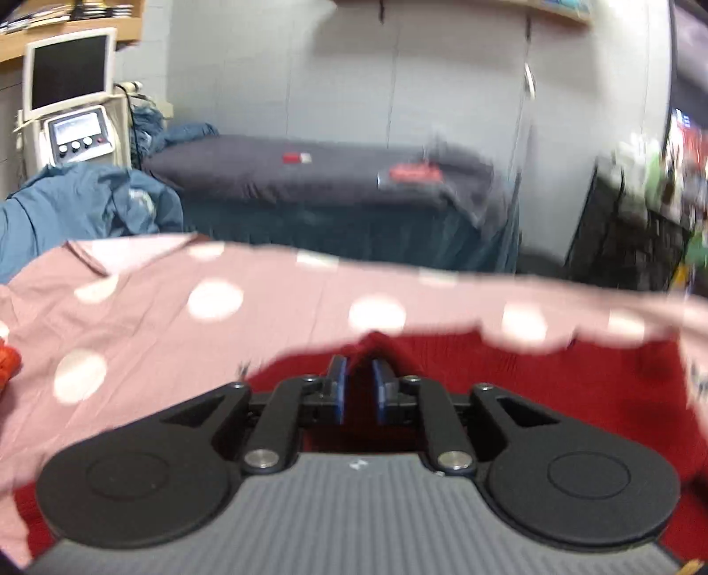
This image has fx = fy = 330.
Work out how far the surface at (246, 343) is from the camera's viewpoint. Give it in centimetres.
33.3 centimeters.
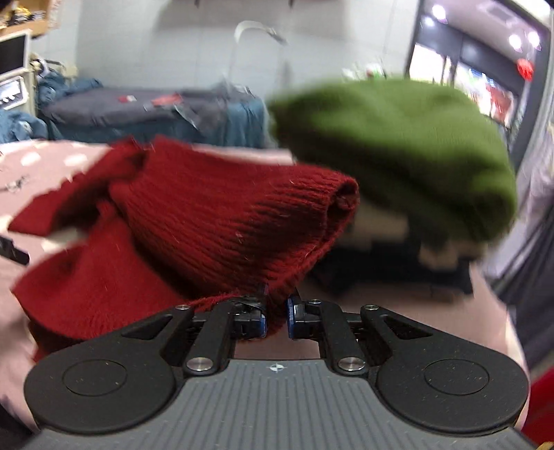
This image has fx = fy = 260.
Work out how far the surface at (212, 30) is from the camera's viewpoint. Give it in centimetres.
124.5 centimeters.
